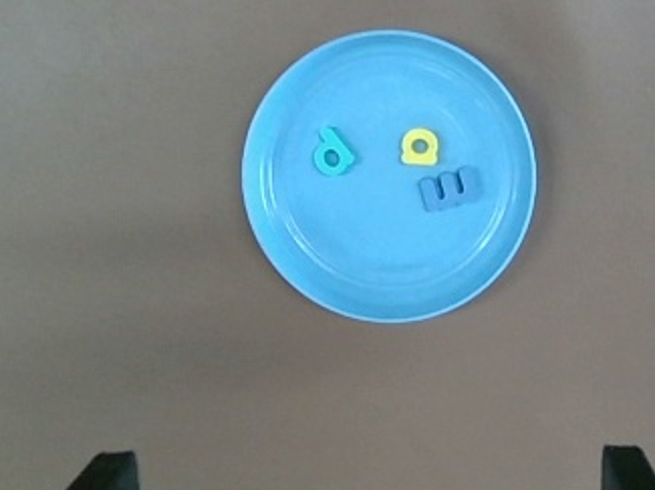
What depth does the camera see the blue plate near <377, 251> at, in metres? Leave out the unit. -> 0.553
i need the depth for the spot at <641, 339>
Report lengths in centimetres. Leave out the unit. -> 54.0
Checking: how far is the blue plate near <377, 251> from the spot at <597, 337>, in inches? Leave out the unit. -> 6.6
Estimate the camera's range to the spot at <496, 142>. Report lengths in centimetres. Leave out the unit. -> 52.1
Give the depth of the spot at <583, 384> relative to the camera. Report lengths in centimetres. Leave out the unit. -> 55.3
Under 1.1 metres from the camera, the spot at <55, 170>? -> yes
